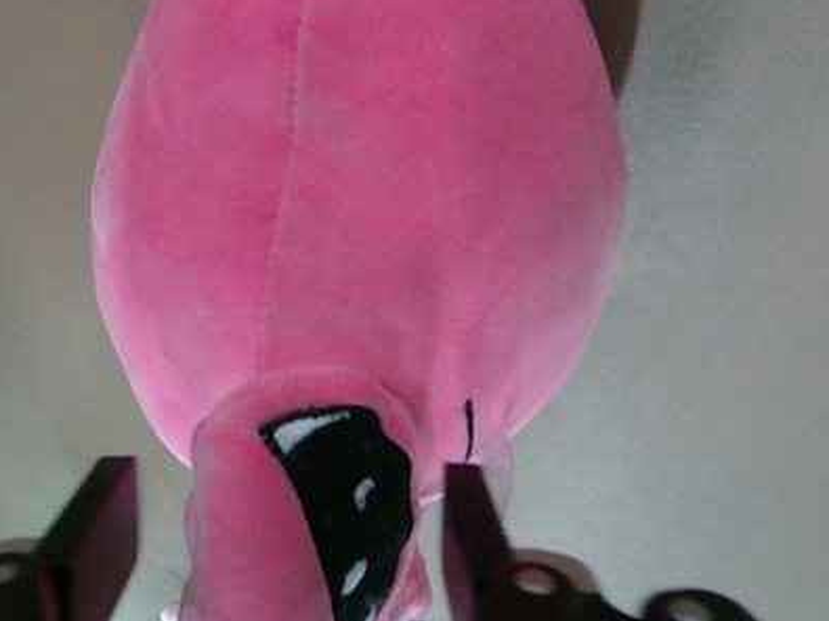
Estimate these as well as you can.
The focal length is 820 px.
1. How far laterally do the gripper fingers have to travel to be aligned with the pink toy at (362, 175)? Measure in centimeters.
Right: 1.5 centimeters.
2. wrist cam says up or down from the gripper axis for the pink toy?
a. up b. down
a
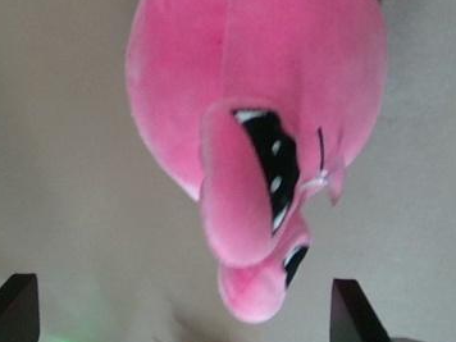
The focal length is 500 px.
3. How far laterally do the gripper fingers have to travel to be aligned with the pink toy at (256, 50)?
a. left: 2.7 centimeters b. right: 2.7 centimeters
b
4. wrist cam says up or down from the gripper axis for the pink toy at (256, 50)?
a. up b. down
a
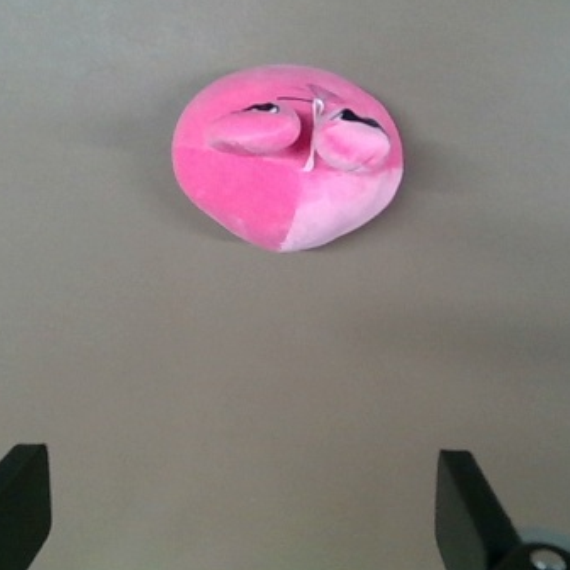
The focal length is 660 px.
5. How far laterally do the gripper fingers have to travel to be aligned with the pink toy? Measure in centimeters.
Right: 1.1 centimeters.
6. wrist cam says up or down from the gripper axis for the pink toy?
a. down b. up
b
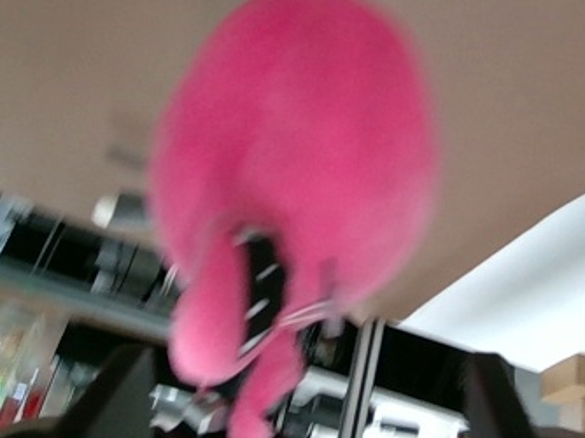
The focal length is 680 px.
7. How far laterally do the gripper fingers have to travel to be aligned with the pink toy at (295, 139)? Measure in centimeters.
Left: 1.8 centimeters.
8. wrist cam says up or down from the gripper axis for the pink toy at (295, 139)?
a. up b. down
a
